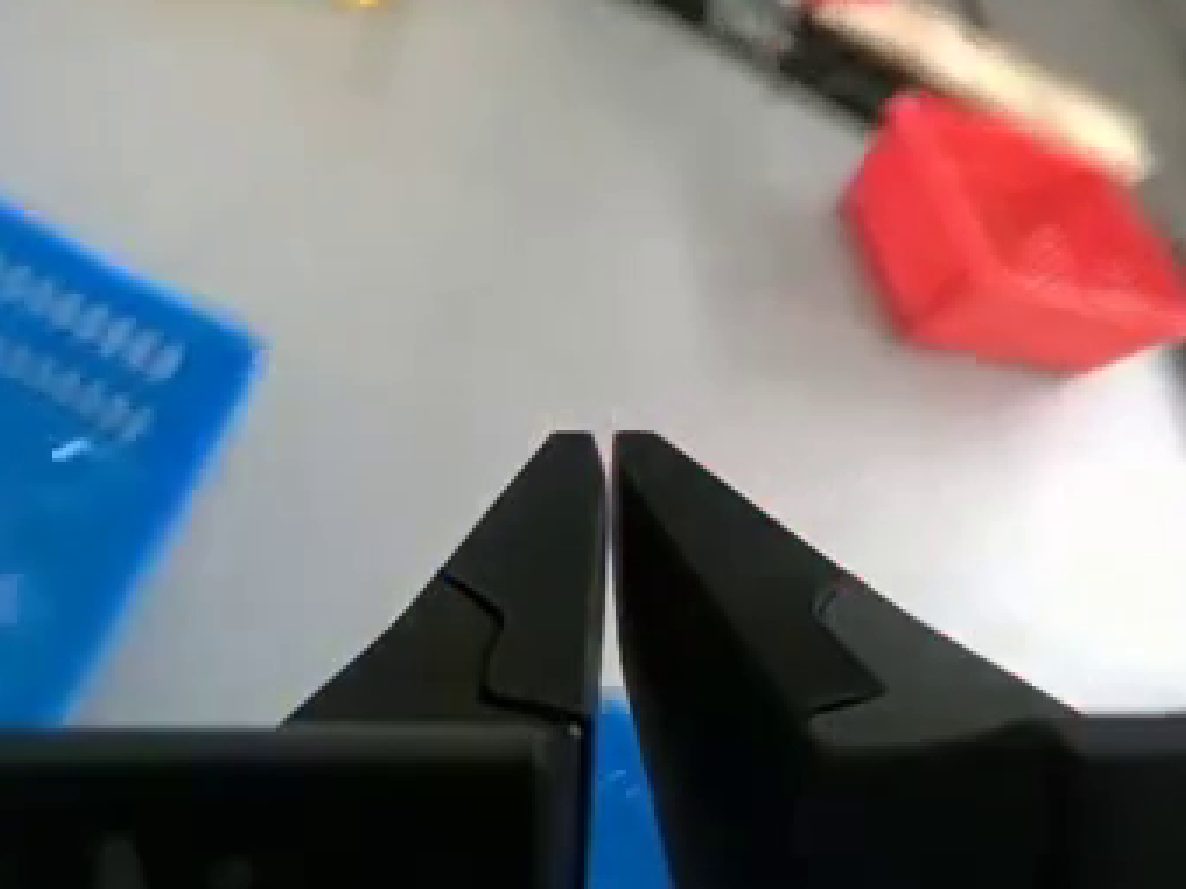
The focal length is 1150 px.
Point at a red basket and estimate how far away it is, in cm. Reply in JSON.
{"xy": [984, 271], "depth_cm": 46.0}
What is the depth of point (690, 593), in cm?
7.8
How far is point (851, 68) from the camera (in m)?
0.615
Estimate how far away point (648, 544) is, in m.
0.087
